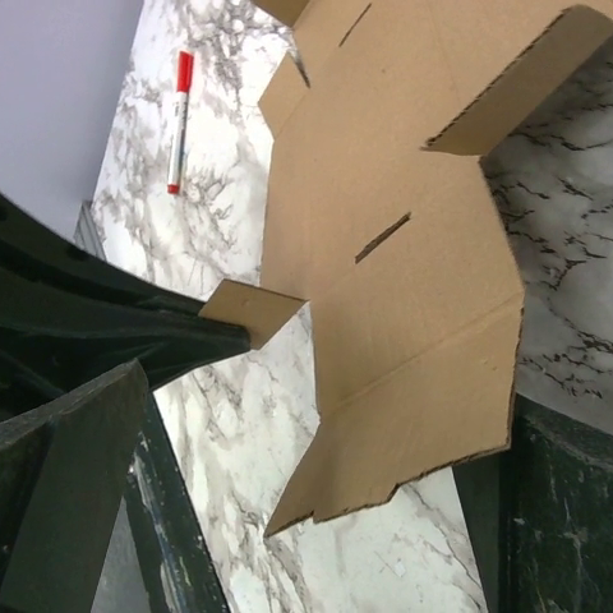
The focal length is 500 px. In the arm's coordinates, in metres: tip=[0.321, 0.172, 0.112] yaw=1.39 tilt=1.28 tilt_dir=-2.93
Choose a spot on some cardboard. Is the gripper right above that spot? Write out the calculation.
Cardboard: pixel (385, 235)
Going straight down, the gripper lands at: (365, 374)
Error right in the image ≈ 0.001 m
Error up in the image ≈ 0.051 m
Image right, in the arm's axes = (cos(yaw), sin(yaw)) = (cos(1.39), sin(1.39)) = (0.180, 0.984)
Image up, in the arm's axes = (-sin(yaw), cos(yaw)) = (-0.984, 0.180)
Move = error right · image right + error up · image up = 0.001 · (0.180, 0.984) + 0.051 · (-0.984, 0.180) = (-0.050, 0.010) m
Target = tip + move = (0.321, 0.172) + (-0.050, 0.010) = (0.271, 0.182) m
Length of the move = √((-0.050)² + 0.010²) = 0.051 m
Lined up (within 0.02 m)? 0.051 ≥ 0.02, so no
